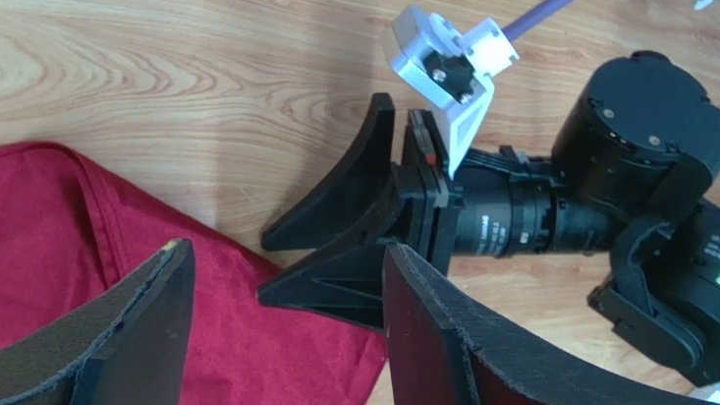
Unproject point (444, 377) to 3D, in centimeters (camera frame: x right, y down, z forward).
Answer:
(1.1, 2.5, 9.2)

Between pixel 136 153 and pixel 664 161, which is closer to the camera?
pixel 664 161

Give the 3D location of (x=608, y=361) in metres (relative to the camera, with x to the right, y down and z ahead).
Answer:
(0.224, 0.144, 0.612)

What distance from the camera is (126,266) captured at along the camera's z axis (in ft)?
1.168

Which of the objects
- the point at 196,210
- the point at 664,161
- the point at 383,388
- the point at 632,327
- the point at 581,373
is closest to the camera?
the point at 581,373

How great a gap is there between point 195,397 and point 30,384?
1.100 ft

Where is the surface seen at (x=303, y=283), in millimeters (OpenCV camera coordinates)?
(-33, 45, 356)

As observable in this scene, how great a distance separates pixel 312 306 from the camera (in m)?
0.366

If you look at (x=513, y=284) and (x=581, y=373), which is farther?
(x=513, y=284)

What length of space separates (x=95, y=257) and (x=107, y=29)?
0.130m

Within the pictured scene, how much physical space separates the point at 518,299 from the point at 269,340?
230 mm

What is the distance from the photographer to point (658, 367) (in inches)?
25.68

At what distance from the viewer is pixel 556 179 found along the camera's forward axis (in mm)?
339

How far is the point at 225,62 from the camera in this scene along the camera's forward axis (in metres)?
0.393

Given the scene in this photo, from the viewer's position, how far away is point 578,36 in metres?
0.589

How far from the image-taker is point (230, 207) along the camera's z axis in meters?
0.395

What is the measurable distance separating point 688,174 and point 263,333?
253mm

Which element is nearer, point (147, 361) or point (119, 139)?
point (147, 361)

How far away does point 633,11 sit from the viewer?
0.638m

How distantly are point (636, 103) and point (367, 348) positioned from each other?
9.73 inches

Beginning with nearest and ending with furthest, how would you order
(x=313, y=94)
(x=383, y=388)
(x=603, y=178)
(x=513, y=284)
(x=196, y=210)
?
(x=603, y=178) < (x=196, y=210) < (x=313, y=94) < (x=383, y=388) < (x=513, y=284)

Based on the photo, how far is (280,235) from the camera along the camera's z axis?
397mm

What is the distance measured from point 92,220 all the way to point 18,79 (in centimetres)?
8.7
